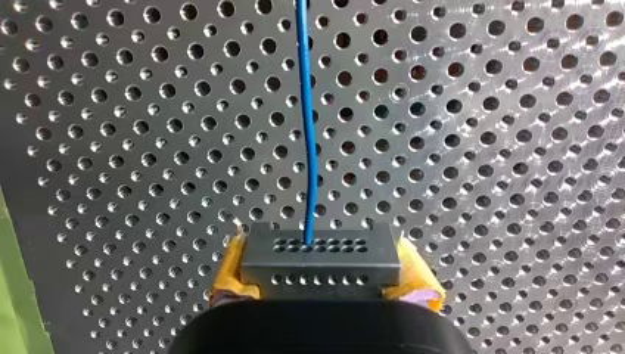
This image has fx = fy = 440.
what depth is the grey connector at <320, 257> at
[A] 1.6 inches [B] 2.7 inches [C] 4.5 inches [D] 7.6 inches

C

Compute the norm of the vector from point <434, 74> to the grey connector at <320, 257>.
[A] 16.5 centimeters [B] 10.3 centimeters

A

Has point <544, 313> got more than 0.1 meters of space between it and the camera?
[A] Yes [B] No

A

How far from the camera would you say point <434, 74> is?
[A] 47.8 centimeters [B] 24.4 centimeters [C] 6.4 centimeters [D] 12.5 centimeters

B

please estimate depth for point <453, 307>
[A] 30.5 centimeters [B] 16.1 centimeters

A

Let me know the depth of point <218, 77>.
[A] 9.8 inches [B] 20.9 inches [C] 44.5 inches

A

